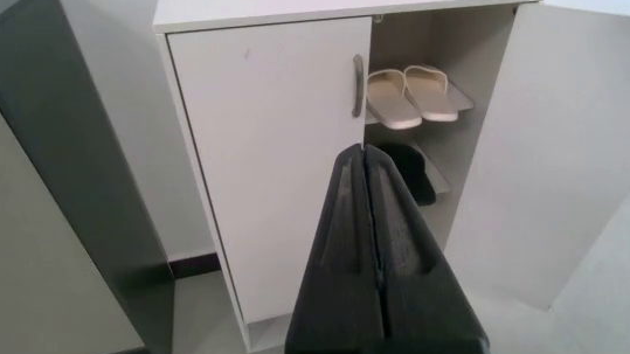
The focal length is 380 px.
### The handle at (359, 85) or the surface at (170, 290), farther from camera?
the surface at (170, 290)

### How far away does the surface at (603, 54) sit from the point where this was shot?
roughly 0.463 metres

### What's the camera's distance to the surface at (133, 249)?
roughly 0.723 metres

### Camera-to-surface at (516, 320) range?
roughly 0.894 metres

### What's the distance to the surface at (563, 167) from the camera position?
roughly 0.572 metres

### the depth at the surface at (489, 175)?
roughly 0.643 metres

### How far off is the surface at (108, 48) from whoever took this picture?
roughly 0.638 metres

